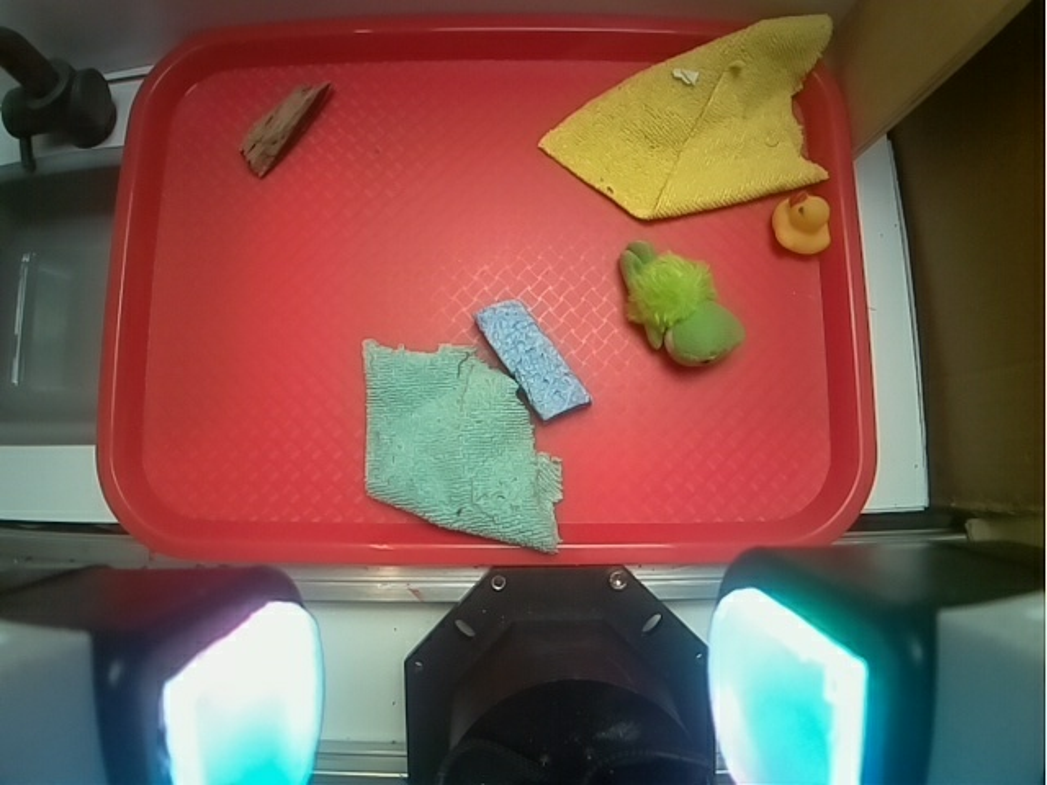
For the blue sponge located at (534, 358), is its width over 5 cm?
no
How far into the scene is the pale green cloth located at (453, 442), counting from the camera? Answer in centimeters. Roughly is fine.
roughly 29 cm
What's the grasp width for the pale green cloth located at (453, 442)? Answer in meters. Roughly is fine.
roughly 0.09 m
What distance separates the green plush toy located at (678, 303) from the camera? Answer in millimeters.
roughly 286 mm
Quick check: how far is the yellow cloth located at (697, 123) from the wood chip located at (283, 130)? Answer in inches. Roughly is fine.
roughly 10 in
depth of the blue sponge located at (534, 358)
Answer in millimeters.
roughly 298 mm
